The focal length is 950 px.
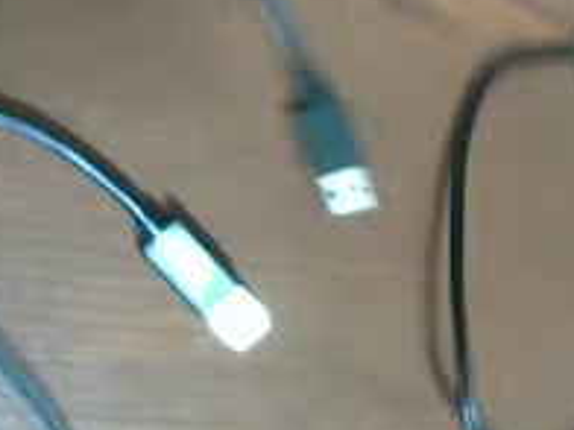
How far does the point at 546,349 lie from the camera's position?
0.328 meters

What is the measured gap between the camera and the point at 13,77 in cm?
23.5

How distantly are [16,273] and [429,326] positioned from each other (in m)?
0.132

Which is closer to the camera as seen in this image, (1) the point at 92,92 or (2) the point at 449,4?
(1) the point at 92,92

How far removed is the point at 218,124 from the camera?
264mm

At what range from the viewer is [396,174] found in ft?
0.965

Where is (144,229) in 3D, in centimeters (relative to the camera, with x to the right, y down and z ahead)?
(-3.8, 0.4, 25.4)

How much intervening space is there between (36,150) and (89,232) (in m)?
0.025

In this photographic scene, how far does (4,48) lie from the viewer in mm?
234

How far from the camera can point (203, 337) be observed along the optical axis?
26.4cm

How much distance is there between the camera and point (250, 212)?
27.0 centimetres

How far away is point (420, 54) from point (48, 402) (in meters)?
0.152

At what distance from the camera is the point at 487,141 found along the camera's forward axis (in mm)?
312

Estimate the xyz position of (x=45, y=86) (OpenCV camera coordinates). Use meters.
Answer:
(-0.061, -0.033, 0.239)

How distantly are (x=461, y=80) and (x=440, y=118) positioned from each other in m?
0.015

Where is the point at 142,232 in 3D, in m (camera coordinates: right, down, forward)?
(-0.039, 0.005, 0.254)

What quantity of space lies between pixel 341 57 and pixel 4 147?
0.337ft

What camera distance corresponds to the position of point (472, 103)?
0.308 meters

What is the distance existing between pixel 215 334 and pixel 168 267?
0.024m
